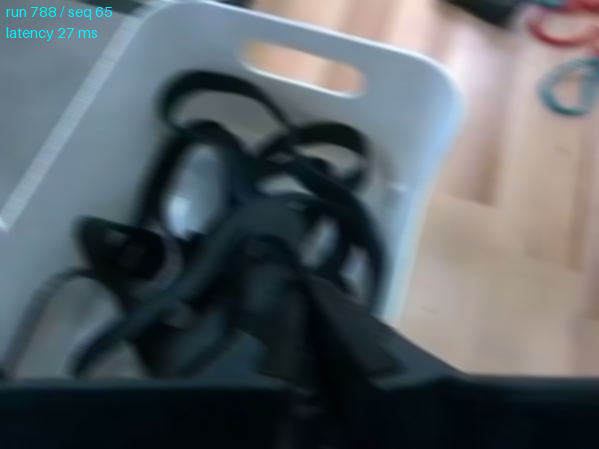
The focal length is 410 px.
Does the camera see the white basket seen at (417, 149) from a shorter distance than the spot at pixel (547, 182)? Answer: Yes.
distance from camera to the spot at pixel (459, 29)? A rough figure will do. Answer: The picture puts the spot at pixel (459, 29) at a depth of 11 inches.
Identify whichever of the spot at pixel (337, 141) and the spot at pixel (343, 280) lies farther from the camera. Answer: Comparing the spot at pixel (337, 141) with the spot at pixel (343, 280), the object at greater depth is the spot at pixel (337, 141).
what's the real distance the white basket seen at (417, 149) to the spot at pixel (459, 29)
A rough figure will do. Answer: The distance from the white basket seen at (417, 149) to the spot at pixel (459, 29) is 6 inches.
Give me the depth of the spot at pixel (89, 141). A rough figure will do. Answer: Along the camera's viewing axis, the spot at pixel (89, 141) is 6 inches out.
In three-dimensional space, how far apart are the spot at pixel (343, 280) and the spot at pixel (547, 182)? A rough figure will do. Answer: Measured in 3D, the distance from the spot at pixel (343, 280) to the spot at pixel (547, 182) is 6 inches.
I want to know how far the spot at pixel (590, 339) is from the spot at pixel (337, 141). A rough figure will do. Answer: Straight-line distance, the spot at pixel (590, 339) to the spot at pixel (337, 141): 6 inches.
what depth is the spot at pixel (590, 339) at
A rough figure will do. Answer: The spot at pixel (590, 339) sits 8 inches from the camera.
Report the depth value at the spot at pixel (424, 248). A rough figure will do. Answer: The distance from the camera to the spot at pixel (424, 248) is 9 inches.
